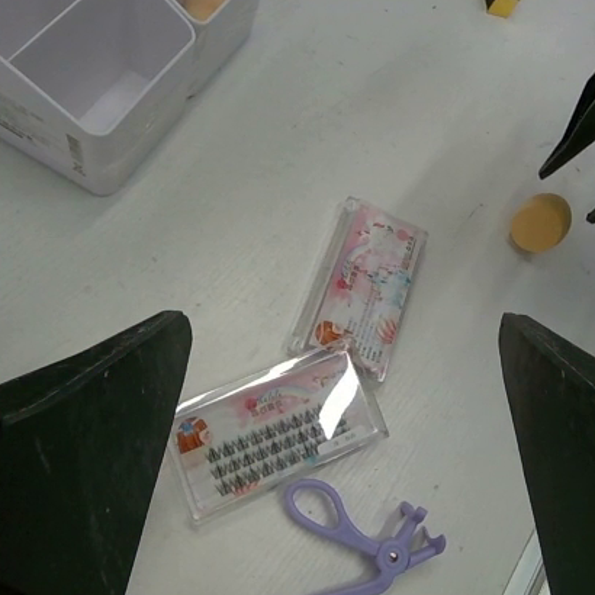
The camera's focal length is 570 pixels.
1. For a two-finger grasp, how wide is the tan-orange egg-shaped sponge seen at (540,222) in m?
About 0.046 meters
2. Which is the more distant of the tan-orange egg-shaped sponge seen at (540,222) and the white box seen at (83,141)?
The tan-orange egg-shaped sponge
